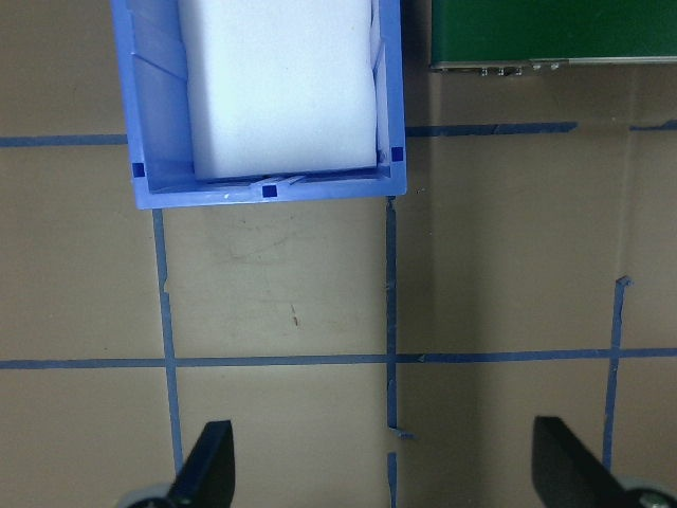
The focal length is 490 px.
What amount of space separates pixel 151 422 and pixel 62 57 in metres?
0.392

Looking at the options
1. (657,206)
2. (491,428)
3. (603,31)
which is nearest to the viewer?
(603,31)

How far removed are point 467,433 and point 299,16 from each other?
18.06 inches

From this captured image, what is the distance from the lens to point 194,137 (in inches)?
17.82

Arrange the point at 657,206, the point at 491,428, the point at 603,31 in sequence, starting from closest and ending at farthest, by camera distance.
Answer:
the point at 603,31
the point at 657,206
the point at 491,428

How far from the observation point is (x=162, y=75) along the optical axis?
1.285ft

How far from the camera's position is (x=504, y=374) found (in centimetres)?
52.8

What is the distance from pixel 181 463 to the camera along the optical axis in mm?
557

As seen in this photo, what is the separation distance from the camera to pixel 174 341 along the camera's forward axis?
0.529m

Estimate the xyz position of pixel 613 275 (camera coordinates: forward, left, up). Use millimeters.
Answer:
(506, -279, -22)

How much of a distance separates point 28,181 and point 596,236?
0.583 meters

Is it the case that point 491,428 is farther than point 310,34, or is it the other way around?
point 491,428

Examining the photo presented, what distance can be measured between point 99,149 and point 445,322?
39.6 centimetres

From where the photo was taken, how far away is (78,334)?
530 millimetres

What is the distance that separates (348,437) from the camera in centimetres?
54.6

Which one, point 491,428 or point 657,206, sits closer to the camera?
point 657,206

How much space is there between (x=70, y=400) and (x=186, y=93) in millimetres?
364

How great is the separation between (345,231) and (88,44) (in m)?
0.309

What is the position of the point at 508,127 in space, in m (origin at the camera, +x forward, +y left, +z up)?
(0.480, -0.162, 0.124)

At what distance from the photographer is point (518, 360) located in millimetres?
525

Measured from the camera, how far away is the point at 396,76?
0.351 metres

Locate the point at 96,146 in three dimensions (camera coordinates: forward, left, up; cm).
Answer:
(49.2, 24.7, 10.8)
